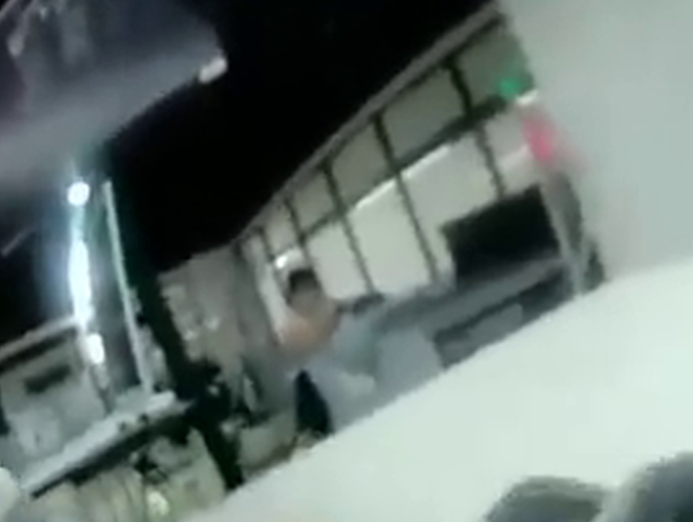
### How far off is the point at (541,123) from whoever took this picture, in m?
2.598 m

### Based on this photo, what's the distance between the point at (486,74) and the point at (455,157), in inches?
28.3 in

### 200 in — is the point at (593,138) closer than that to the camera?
Yes

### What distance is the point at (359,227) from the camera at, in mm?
5383 mm

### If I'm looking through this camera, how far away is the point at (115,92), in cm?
59.8 cm

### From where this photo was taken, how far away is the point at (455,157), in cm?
417.8 cm

